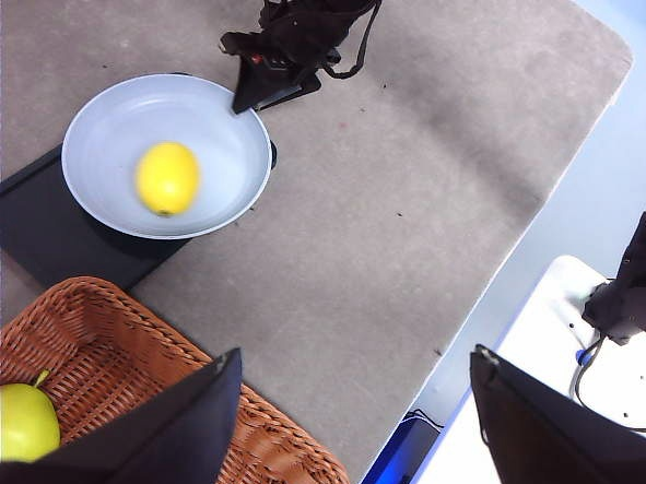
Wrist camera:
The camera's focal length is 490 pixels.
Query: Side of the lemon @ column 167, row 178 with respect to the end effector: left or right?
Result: The lemon @ column 167, row 178 lies to the gripper's left.
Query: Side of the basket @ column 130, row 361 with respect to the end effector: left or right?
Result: The basket @ column 130, row 361 lies to the gripper's left.
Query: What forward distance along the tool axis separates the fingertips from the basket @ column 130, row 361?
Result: The axial distance from the jaws to the basket @ column 130, row 361 is 27.0 cm.
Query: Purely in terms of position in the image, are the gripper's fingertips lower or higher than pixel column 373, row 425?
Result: The gripper's fingertips are higher in the image.
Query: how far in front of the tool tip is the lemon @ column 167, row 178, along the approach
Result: Only counting the approach direction, the lemon @ column 167, row 178 is forward of the fingertip plane by 37.3 cm.
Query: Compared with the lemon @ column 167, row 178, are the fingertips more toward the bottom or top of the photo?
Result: The fingertips are closer to the bottom edge than the lemon @ column 167, row 178.
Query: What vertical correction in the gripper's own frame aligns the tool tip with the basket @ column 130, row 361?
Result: The TCP, moving up or down in gripper coordinates to center on the basket @ column 130, row 361, needs to go 16.5 cm down.
